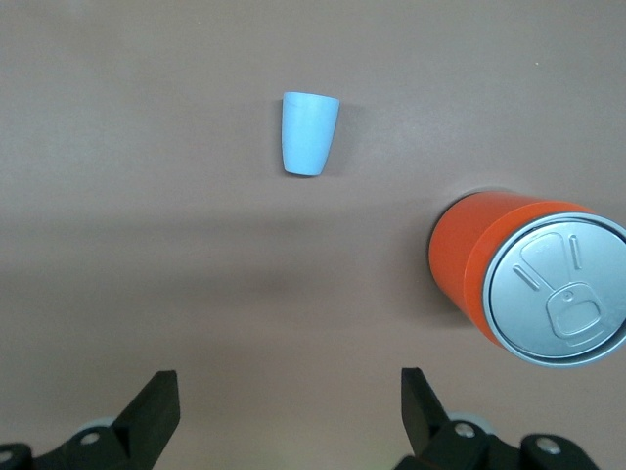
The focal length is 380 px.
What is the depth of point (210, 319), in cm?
63.1
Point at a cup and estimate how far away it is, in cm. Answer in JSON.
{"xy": [309, 115], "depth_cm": 49.8}
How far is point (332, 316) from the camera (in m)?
0.618
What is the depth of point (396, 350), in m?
0.621
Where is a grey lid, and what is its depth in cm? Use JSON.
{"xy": [555, 281], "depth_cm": 38.0}
